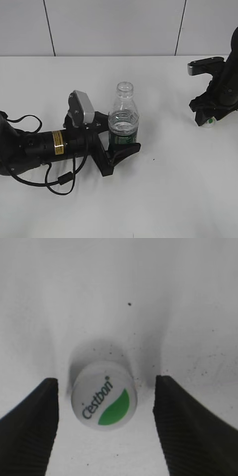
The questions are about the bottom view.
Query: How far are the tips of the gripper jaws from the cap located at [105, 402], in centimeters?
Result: 0.9 centimeters
